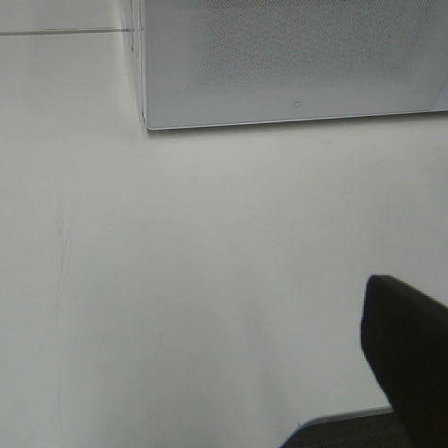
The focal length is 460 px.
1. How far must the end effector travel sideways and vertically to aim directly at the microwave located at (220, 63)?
right: 48 millimetres; up: 38 millimetres
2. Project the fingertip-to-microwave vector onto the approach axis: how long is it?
404 millimetres
